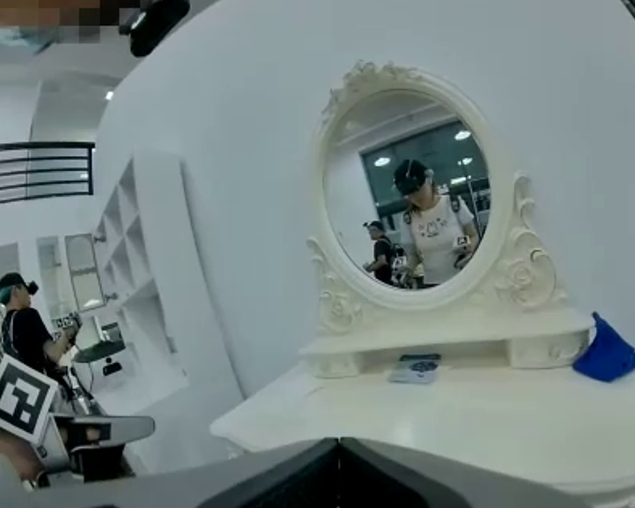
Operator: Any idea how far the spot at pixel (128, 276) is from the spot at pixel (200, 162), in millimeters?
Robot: The distance is about 958 mm.
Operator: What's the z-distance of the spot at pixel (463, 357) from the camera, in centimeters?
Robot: 51.3 cm, roughly.
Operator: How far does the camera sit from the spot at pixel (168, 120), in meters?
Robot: It's 1.333 m away.
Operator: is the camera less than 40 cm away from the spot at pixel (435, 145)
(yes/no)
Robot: No
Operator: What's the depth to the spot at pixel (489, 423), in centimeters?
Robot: 27.0 cm or so.
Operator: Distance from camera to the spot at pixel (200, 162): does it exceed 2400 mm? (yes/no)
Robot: No
